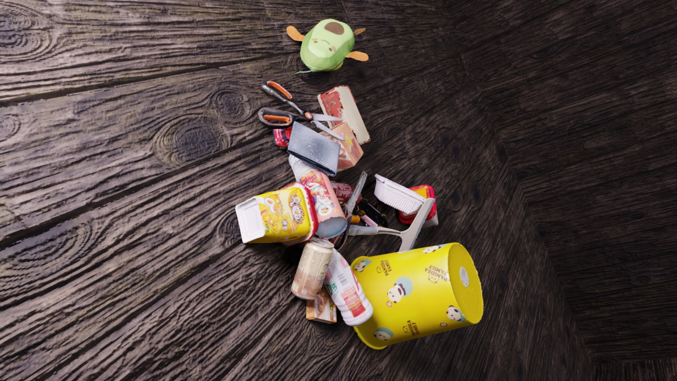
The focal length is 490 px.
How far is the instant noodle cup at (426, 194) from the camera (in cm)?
150.1
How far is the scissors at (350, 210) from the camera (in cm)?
114.7
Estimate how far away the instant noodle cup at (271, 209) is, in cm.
93.3
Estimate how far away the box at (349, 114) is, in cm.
130.9
